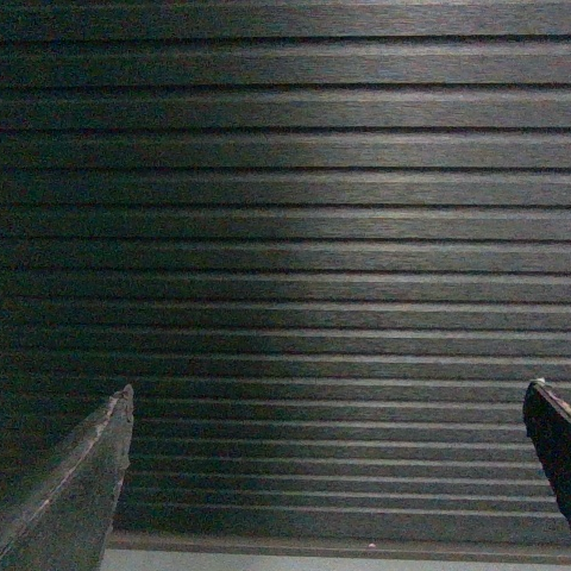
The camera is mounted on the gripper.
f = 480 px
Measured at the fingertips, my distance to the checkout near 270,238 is 20.6 centimeters.
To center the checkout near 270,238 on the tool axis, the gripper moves 1.8 centimeters left and 4.9 centimeters down.
